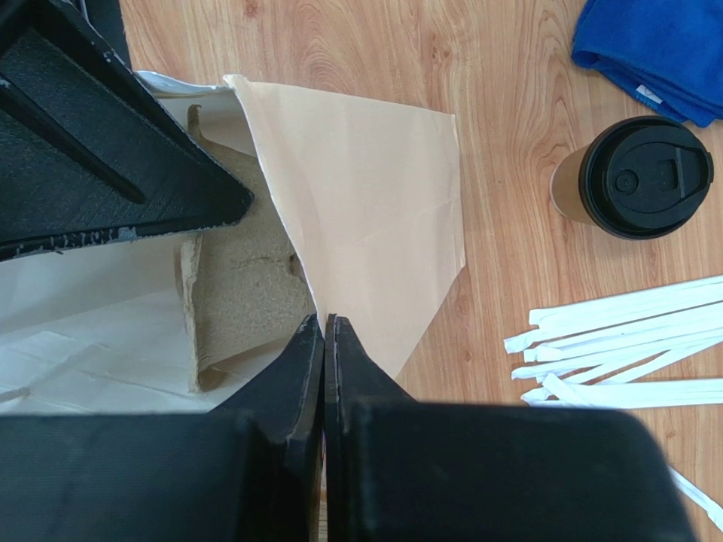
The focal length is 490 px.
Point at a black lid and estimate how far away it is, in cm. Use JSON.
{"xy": [647, 166], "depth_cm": 33.8}
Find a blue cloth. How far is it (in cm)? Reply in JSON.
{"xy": [694, 53], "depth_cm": 39.9}
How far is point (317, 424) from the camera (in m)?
0.086
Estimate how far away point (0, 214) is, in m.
0.111
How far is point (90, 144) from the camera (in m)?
0.123
